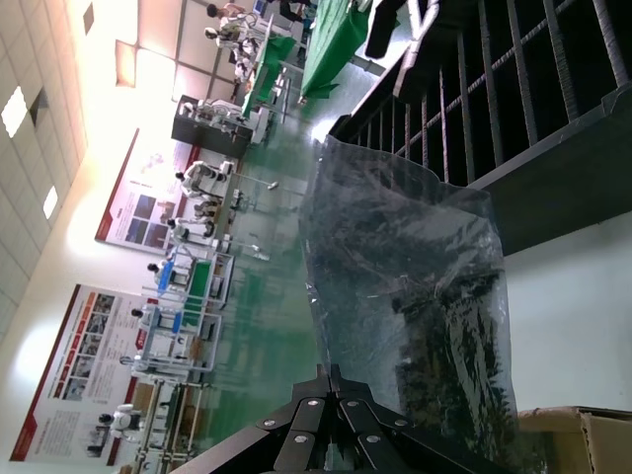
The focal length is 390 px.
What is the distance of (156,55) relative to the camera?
825.7 cm

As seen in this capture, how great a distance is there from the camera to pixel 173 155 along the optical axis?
8617 mm

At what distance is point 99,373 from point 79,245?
95.24 inches

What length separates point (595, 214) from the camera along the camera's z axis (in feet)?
1.32

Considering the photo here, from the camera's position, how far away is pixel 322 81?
6.338ft

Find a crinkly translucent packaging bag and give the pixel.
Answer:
(405, 268)

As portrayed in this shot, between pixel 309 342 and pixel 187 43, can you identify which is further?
pixel 187 43

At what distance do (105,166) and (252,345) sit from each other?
5.67 meters

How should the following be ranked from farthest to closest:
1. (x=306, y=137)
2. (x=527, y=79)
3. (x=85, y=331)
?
(x=85, y=331), (x=306, y=137), (x=527, y=79)

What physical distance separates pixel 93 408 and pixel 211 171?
4.94 metres

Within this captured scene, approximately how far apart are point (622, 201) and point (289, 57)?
6.18 metres

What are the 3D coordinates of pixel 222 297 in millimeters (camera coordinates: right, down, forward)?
(-1587, 1093, 6784)

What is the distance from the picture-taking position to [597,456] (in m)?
0.35

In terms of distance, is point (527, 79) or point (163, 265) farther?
point (163, 265)

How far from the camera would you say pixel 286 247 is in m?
4.27

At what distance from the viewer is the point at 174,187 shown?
8444 millimetres

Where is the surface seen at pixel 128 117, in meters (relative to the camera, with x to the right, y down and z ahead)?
(-4.070, -2.608, 8.489)

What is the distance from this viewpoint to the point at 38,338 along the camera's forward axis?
6.61 metres

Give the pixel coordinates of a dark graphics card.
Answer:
(448, 365)
